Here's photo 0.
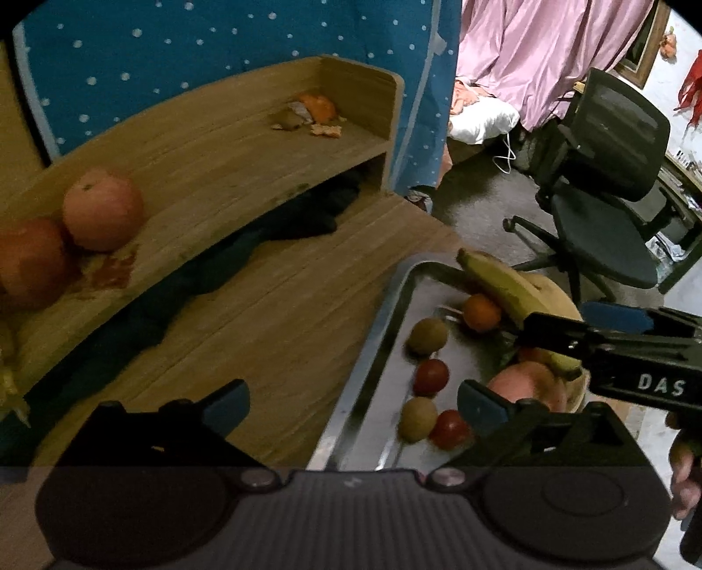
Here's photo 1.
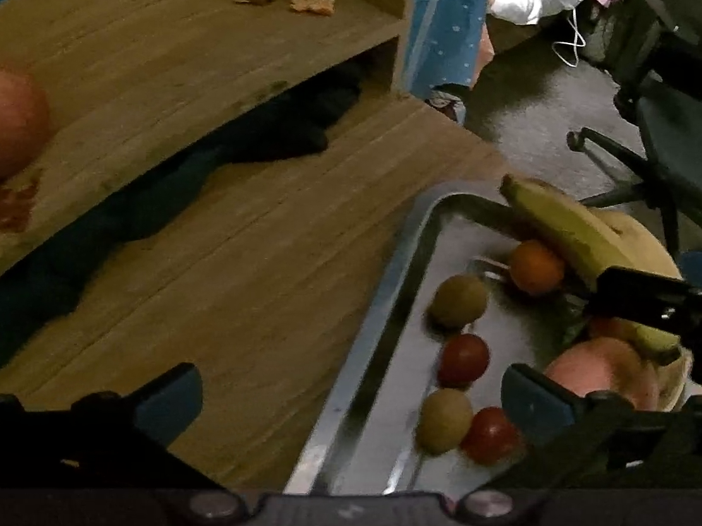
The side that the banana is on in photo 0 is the right.
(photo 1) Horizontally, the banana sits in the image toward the right.
